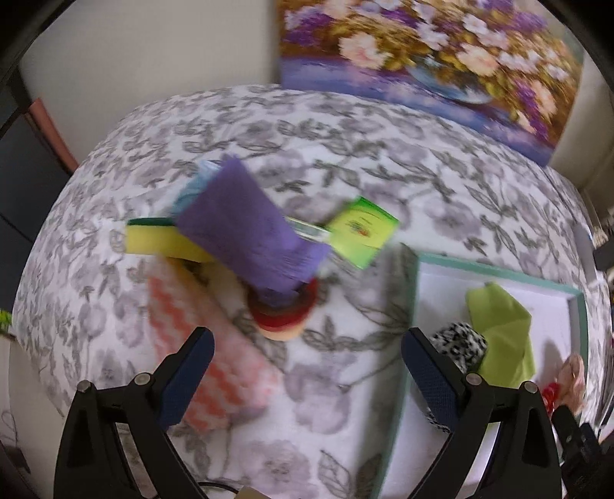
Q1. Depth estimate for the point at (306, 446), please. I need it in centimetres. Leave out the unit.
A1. 14.6

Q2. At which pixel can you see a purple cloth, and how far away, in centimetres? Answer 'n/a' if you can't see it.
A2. (246, 230), 13.1 cm

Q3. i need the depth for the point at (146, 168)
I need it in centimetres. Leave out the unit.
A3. 29.5

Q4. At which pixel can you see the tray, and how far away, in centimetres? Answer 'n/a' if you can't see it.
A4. (411, 307), 17.2 cm

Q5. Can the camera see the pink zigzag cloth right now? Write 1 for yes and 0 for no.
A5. 1

